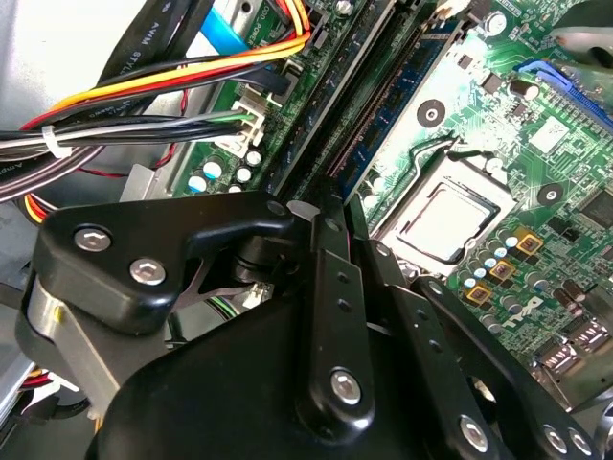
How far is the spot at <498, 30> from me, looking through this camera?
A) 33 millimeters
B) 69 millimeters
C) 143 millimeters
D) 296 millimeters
C
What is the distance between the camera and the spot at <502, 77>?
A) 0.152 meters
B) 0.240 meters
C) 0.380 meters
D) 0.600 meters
A
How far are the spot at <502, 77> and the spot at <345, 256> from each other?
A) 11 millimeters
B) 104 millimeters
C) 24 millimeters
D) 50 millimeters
B
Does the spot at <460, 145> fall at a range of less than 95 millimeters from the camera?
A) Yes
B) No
B
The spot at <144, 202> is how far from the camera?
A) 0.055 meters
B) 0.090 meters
B
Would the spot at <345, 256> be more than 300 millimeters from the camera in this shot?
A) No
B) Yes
A
